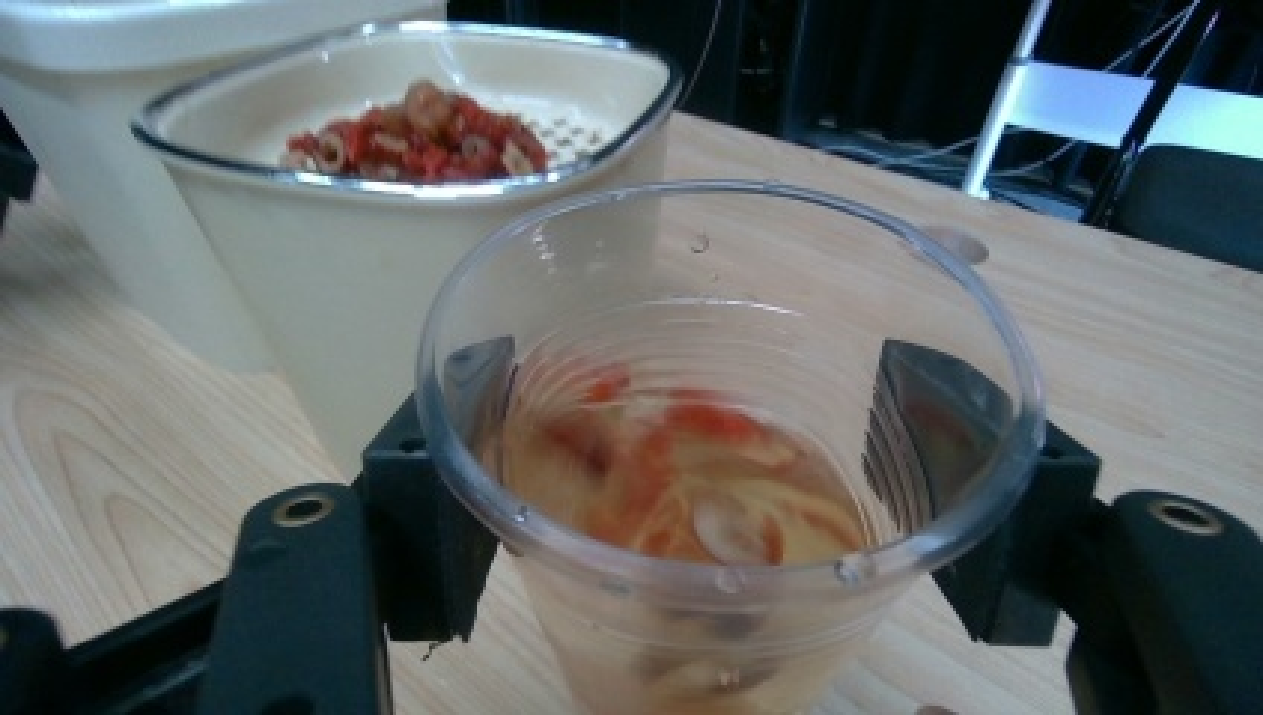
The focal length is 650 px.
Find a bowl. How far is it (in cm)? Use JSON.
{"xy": [341, 245], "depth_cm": 15.8}
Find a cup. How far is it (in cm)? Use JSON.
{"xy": [731, 406], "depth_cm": 14.5}
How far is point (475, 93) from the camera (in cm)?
26.3
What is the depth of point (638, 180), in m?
0.19
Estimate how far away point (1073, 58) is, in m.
1.61
